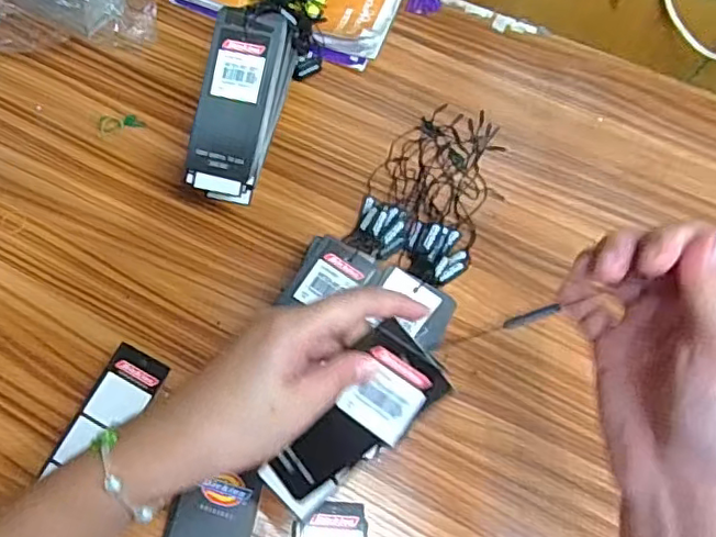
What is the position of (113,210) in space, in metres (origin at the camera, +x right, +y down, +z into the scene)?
(-0.198, -0.047, 0.477)

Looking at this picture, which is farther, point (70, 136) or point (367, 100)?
point (367, 100)

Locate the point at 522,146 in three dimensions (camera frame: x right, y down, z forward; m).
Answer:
(0.135, -0.107, 0.571)

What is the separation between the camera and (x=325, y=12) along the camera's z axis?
578 millimetres

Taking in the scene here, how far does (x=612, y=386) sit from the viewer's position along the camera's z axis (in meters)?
0.317

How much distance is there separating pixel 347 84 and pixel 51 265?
11.97 inches

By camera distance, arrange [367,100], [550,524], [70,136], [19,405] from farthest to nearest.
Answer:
[367,100]
[70,136]
[550,524]
[19,405]

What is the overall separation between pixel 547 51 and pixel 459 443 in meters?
0.384

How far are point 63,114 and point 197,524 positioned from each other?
344 mm

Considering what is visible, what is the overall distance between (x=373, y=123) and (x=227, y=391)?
33.2 cm

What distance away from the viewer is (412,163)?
0.544 metres

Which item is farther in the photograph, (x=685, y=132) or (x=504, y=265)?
(x=685, y=132)

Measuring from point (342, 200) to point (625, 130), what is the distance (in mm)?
264

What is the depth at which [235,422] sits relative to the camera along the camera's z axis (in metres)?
0.289

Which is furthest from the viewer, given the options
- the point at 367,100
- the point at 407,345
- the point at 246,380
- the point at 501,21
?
the point at 501,21

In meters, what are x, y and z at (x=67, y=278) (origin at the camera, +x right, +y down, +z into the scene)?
(-0.222, 0.008, 0.448)

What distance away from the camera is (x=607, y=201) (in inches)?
22.01

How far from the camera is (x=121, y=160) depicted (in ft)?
1.622

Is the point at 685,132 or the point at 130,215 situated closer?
the point at 130,215

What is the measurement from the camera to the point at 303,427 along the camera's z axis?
12.05 inches

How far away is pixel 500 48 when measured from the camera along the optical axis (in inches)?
24.51

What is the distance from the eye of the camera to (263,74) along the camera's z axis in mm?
439

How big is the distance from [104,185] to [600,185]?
412mm
